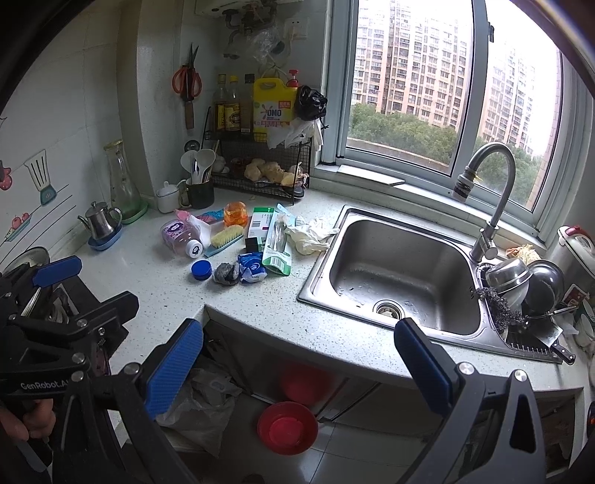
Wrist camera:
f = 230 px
1. Looking at this photo, what's the depth of the bottle at (180, 236)?
47.6 cm
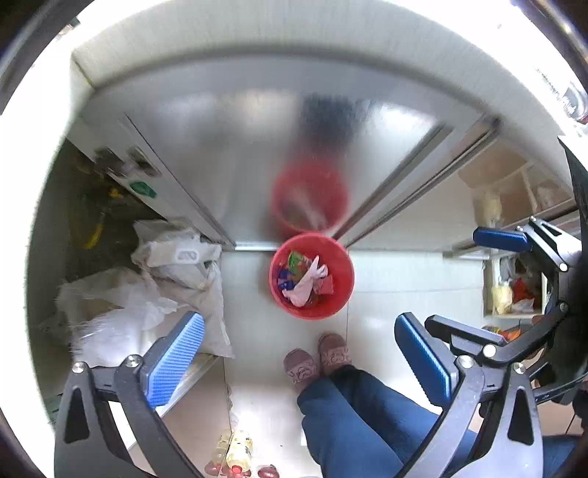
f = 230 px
2. Looking at this photo, what's the depth of the pale tiles at (397, 279)?
82.8 cm
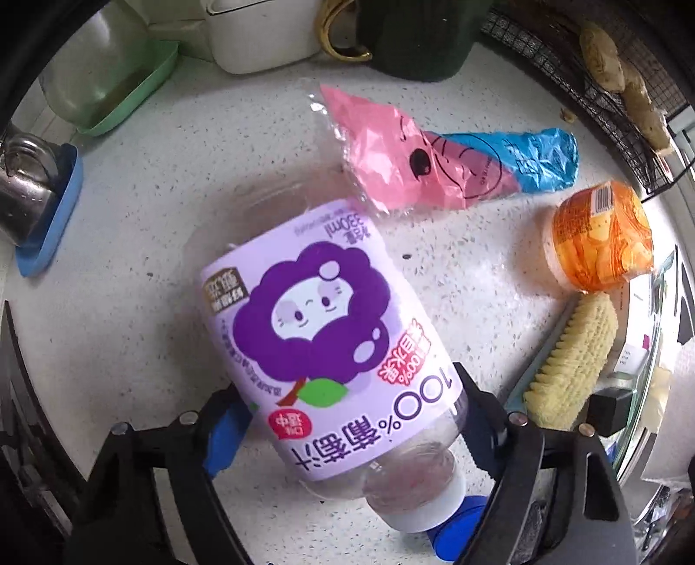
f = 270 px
3. Looking at this photo, what's the depth of the spot at (508, 406)?
11.3 cm
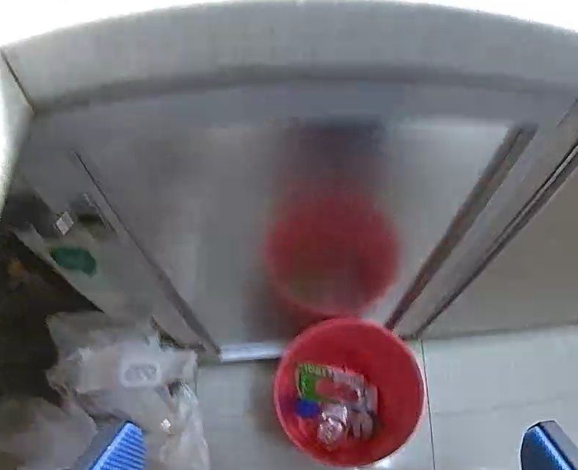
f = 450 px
4. Looking at this photo, what's the depth of the red bin at (399, 401)?
68.1 cm
